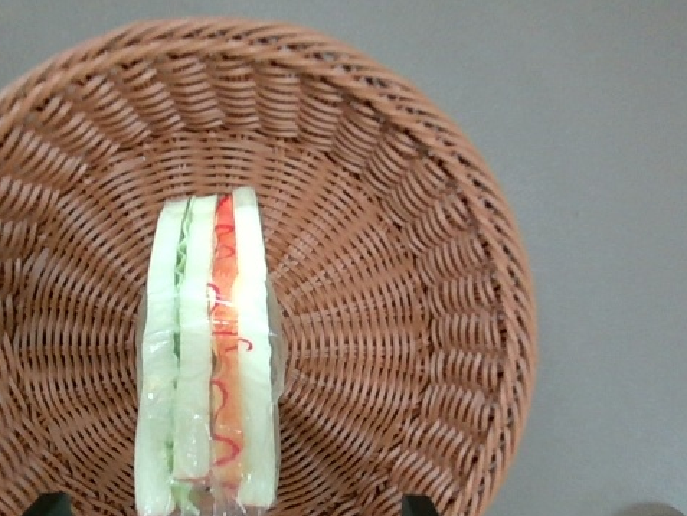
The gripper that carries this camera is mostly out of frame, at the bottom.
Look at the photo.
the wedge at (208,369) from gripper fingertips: 0.056 metres
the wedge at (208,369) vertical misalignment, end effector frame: up 0.029 metres
